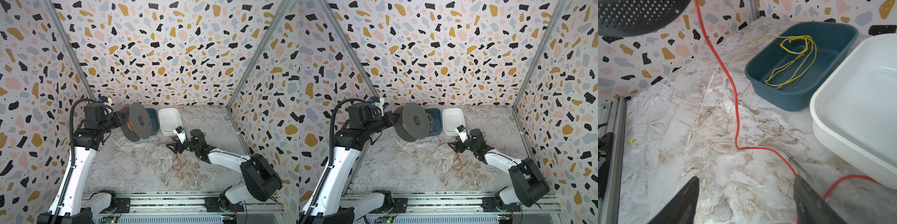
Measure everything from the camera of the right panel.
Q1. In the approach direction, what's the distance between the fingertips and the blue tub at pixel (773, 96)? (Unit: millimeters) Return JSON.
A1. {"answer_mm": 171}

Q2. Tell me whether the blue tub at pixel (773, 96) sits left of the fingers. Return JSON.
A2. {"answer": false}

